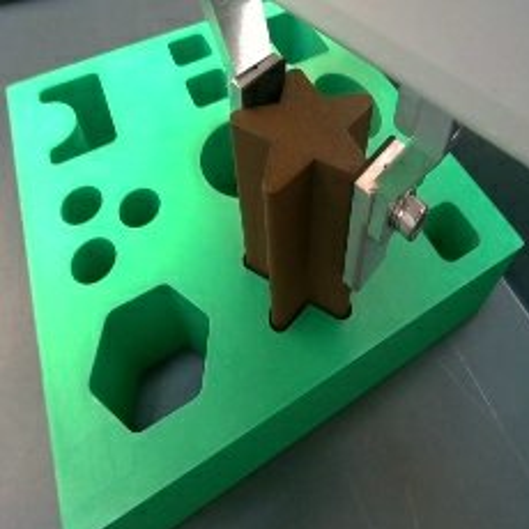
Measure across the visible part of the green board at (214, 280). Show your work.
Actual span ≈ 22.8 cm
Edge pixels: (64, 68), (316, 423)
Span in the image = √((316 − 64)² + (423 − 68)²) = 435 px
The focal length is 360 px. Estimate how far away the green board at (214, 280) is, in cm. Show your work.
Depth = focal length × actual span / span in the image = 360 × 22.8 / 435 = 18.9 cm
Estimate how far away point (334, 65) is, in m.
0.237
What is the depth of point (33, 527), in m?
0.167
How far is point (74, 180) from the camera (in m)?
0.191
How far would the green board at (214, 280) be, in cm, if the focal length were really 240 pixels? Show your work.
Depth = focal length × actual span / span in the image = 240 × 22.8 / 435 = 12.6 cm
